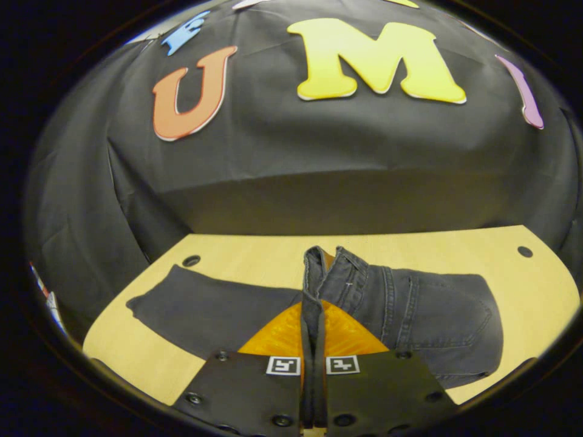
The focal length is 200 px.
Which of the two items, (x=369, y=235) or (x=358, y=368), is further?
(x=369, y=235)

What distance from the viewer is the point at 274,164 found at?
518mm

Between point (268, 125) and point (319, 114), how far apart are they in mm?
131

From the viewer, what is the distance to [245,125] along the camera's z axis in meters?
0.47

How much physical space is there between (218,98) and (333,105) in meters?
0.31

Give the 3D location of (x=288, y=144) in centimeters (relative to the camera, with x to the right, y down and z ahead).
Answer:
(-0.9, -21.6, 48.3)

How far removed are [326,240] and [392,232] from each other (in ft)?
0.71

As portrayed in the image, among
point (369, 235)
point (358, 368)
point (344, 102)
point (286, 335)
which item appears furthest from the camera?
point (369, 235)

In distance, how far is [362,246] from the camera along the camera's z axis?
557 mm

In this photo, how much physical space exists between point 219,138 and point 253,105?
0.469 feet

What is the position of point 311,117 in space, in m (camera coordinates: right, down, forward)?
(0.043, -0.284, 0.433)

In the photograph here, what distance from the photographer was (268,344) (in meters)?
0.08

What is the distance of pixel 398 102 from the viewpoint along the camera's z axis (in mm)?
352

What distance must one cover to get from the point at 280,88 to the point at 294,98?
49mm

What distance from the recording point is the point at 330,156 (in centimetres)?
47.7

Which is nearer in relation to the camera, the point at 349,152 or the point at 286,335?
the point at 286,335

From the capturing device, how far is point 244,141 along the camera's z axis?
1.635 ft

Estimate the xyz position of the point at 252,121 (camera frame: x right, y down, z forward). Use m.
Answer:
(-0.104, -0.290, 0.463)

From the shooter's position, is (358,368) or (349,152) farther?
(349,152)

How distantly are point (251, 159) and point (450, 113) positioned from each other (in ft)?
1.86

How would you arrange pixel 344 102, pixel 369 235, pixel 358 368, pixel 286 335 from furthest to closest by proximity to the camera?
pixel 369 235
pixel 344 102
pixel 286 335
pixel 358 368

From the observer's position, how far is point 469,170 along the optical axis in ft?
1.28

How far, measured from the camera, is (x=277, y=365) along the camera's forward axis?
59mm
